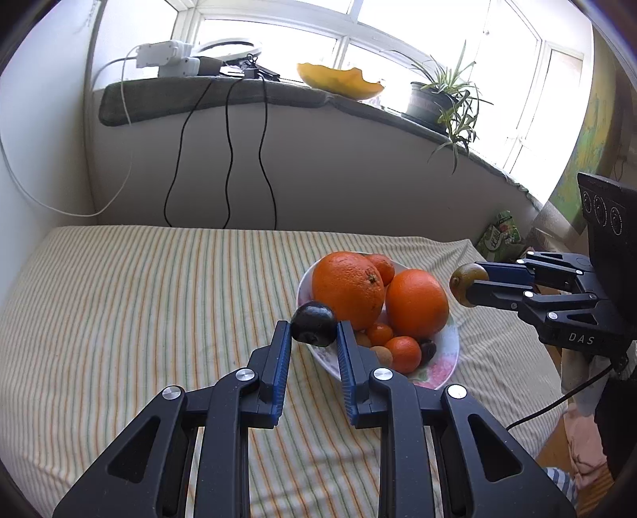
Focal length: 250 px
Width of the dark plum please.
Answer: 0.022 m
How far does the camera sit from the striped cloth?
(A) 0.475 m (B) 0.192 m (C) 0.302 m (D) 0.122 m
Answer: B
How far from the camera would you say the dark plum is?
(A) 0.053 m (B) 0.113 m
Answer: B
